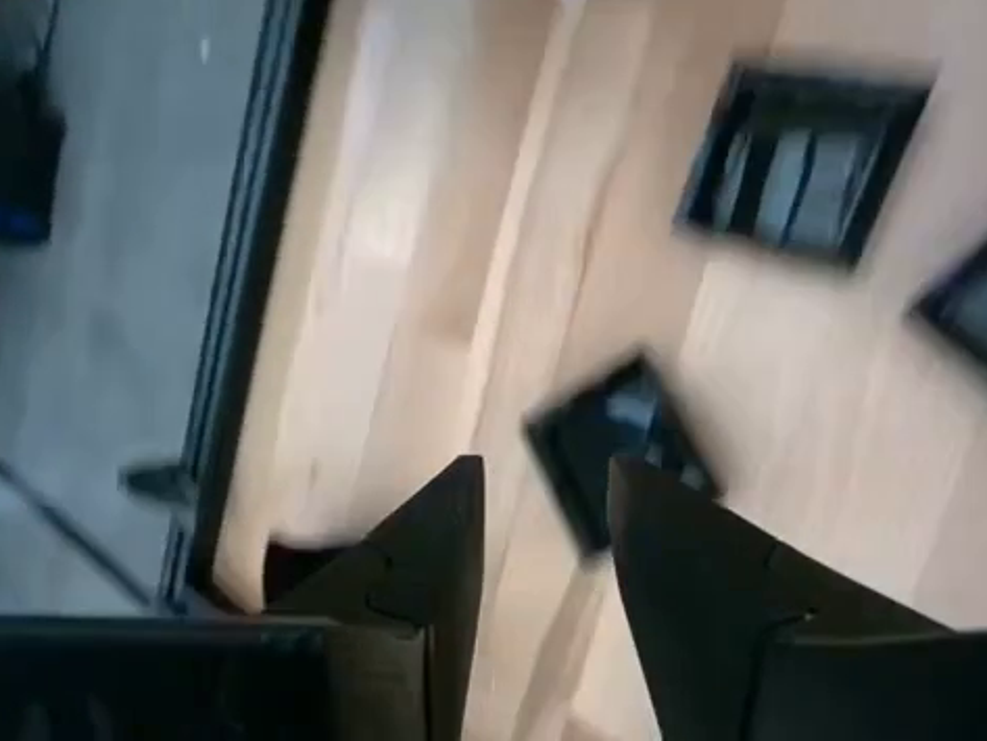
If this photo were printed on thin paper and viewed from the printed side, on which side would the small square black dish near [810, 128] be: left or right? Right.
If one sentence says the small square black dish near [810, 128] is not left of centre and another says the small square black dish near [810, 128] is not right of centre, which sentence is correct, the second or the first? The first.
